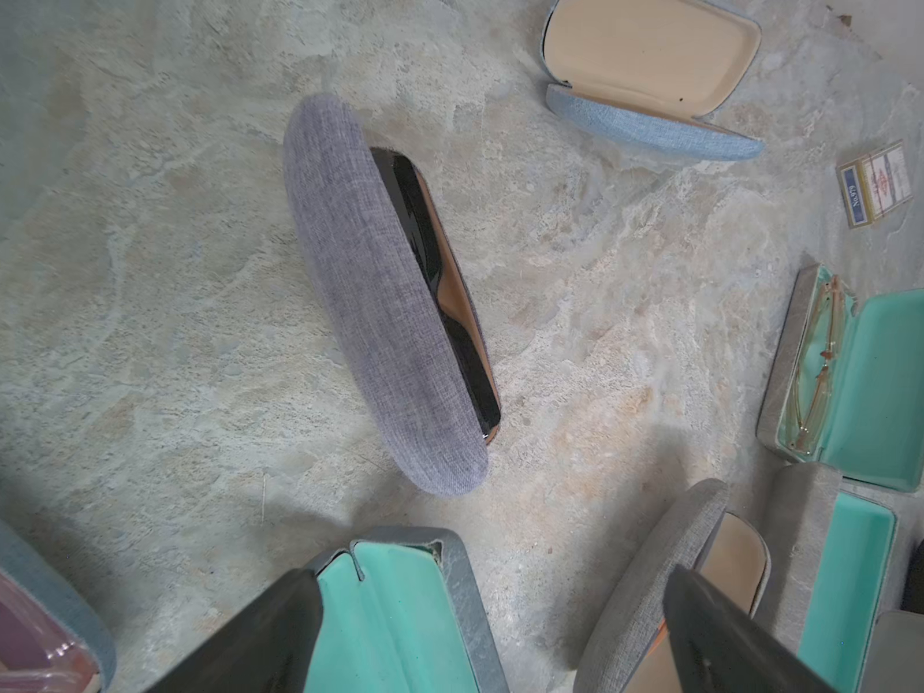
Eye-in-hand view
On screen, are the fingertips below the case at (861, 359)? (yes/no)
Yes.
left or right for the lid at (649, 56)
Easy: right.
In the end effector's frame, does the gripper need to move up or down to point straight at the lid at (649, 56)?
Move the gripper up.
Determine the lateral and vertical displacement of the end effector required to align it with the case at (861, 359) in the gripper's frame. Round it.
You'd move 32 centimeters right and 6 centimeters down.
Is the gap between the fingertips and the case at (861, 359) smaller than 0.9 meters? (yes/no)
yes
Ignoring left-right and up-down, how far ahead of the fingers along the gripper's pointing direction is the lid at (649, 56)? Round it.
Around 26 centimeters forward.
